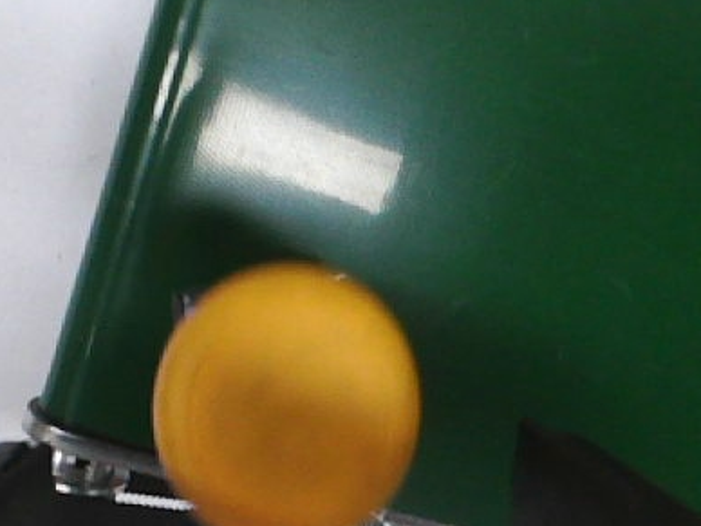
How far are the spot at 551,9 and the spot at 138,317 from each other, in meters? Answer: The distance from the spot at 551,9 to the spot at 138,317 is 0.112m.
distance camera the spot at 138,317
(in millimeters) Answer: In this image, the depth of the spot at 138,317 is roughly 192mm.
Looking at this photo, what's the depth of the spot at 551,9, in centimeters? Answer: The spot at 551,9 lies at roughly 19.9cm from the camera.
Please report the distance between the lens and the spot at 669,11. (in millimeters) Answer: The estimated depth of the spot at 669,11 from the camera is 204mm.
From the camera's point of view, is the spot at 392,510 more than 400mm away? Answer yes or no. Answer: no
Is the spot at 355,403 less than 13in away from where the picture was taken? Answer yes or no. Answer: yes
